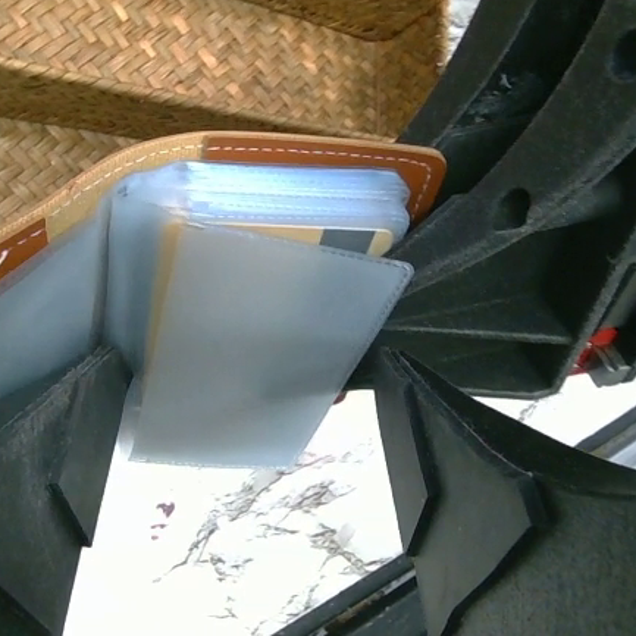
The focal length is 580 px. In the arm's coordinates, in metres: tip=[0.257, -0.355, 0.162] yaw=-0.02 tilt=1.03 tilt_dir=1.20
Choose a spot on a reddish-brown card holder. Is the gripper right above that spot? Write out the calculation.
Reddish-brown card holder: pixel (298, 150)
Going straight down, the gripper lands at: (108, 346)
Error right in the picture: about -0.001 m
Error up in the picture: about 0.049 m
Picture right, in the arm's axes = (cos(yaw), sin(yaw)) = (cos(-0.02), sin(-0.02)) = (1.000, -0.020)
Picture up, in the arm's axes = (-sin(yaw), cos(yaw)) = (0.020, 1.000)
Move = error right * picture right + error up * picture up = -0.001 * (1.000, -0.020) + 0.049 * (0.020, 1.000) = (0.000, 0.049) m
Target = tip + move = (0.257, -0.355) + (0.000, 0.049) = (0.257, -0.306) m
Length of the move = sqrt(0.000^2 + 0.049^2) = 0.049 m
Lined up (within 0.02 m)? 0.049 >= 0.02, so no
